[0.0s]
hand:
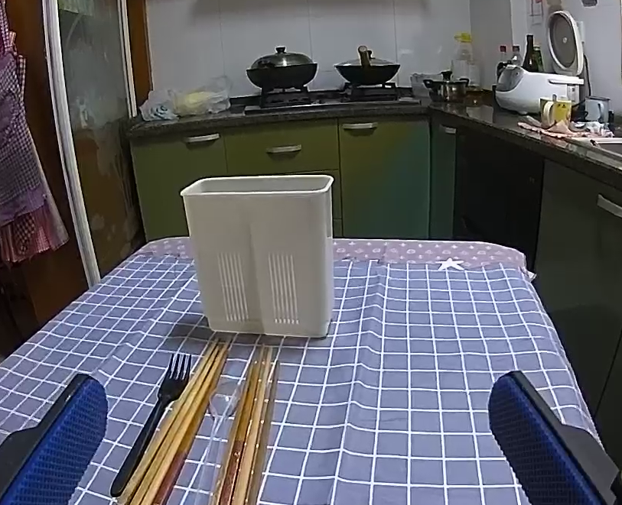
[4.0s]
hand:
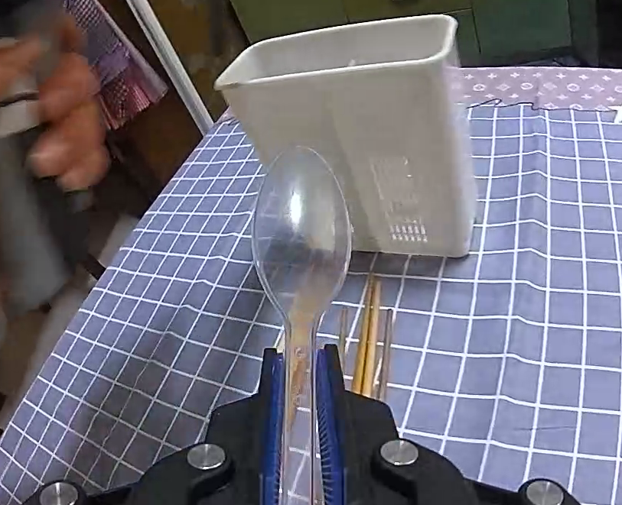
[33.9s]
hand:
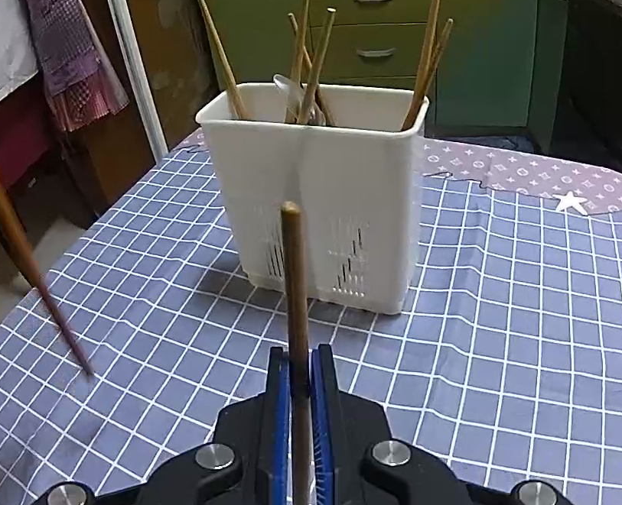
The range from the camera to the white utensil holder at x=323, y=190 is 29 cm.
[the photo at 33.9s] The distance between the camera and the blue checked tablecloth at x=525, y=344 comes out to 32 cm.
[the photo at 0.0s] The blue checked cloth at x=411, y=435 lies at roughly 35 cm from the camera.
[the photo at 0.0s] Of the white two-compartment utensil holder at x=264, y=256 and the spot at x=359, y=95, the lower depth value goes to the white two-compartment utensil holder at x=264, y=256.
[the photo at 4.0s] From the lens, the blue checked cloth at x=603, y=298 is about 26 cm away.
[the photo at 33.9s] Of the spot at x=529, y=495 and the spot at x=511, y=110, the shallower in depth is the spot at x=529, y=495.
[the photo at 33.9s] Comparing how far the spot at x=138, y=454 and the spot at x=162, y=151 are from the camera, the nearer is the spot at x=138, y=454.
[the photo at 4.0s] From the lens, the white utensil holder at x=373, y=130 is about 26 cm away.
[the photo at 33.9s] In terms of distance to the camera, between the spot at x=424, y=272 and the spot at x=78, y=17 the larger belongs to the spot at x=78, y=17.
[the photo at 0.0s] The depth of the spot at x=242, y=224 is 45 cm.
